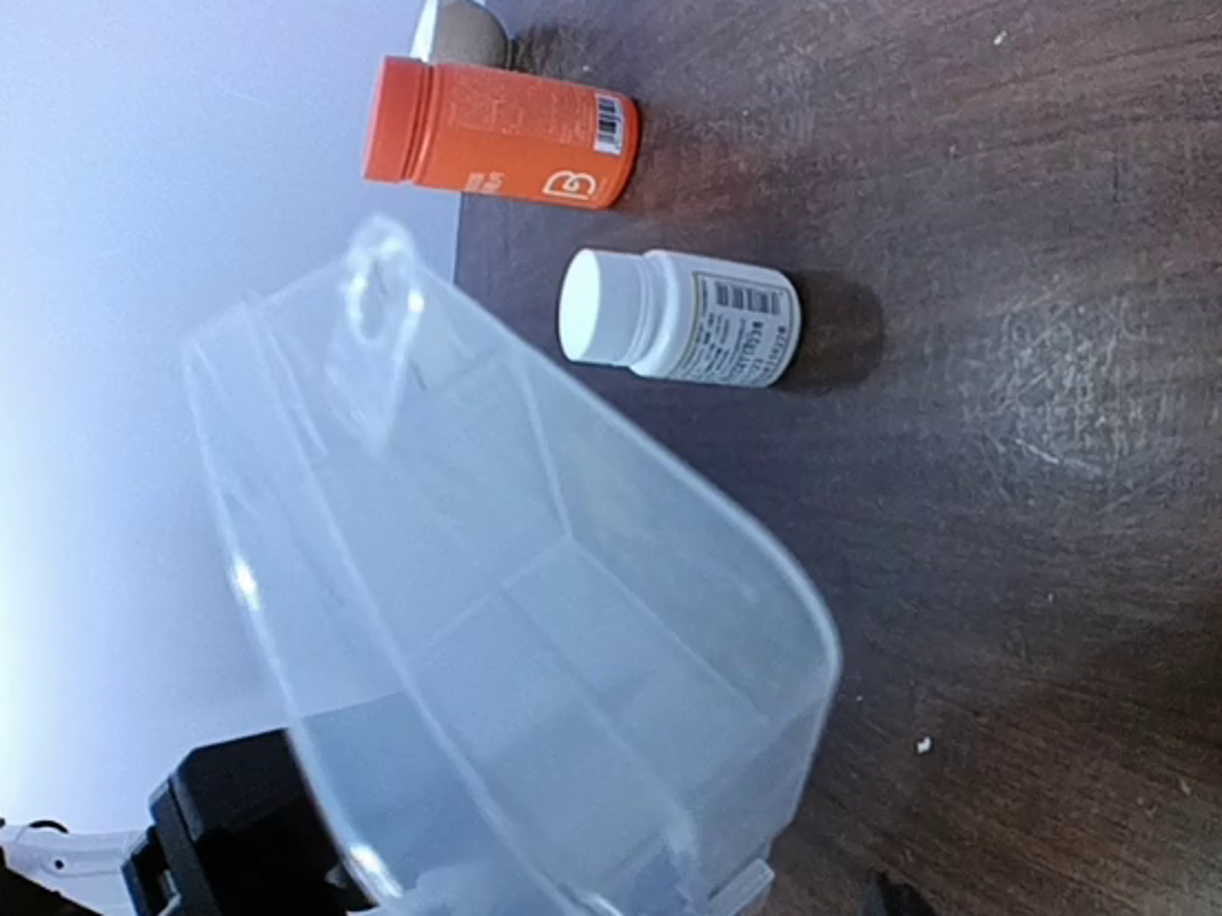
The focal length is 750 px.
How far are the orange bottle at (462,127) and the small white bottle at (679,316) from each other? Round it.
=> Somewhere around 0.14 metres.
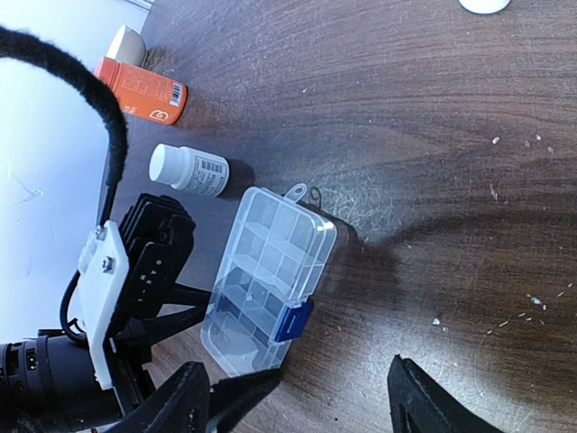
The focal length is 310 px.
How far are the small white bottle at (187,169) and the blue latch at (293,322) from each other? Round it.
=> Somewhere around 0.13 metres.
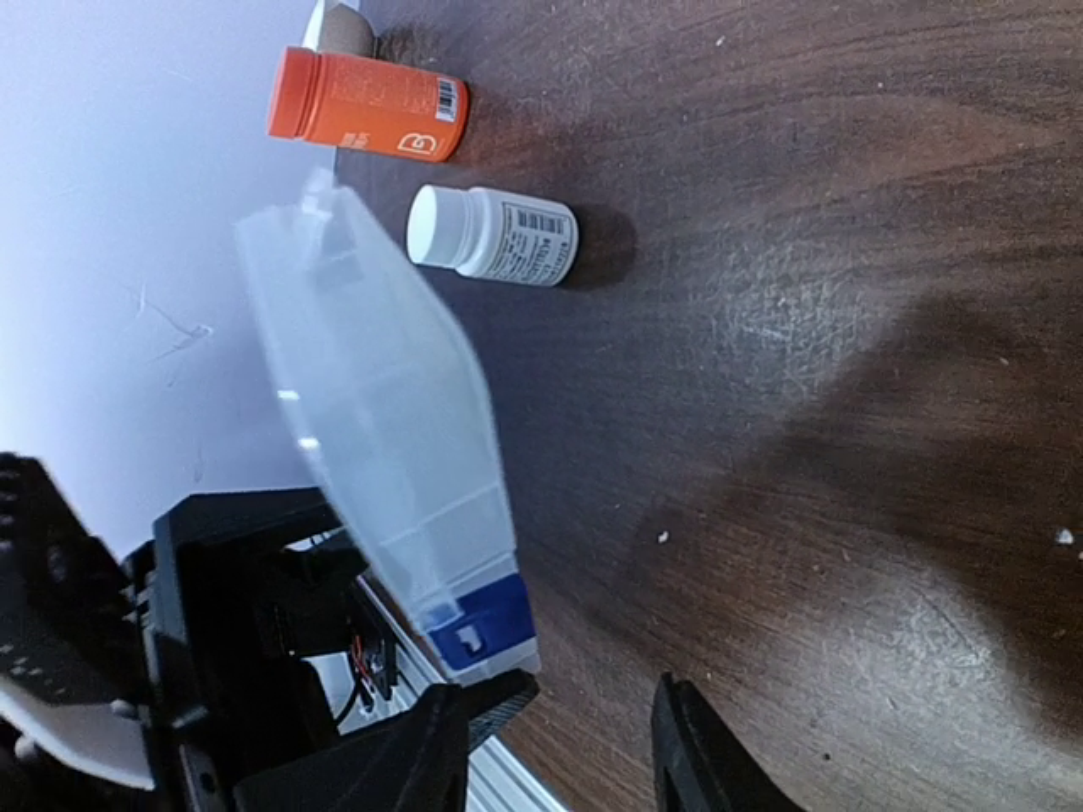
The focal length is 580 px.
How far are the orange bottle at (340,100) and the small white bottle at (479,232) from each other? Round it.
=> Somewhere around 0.14 metres.
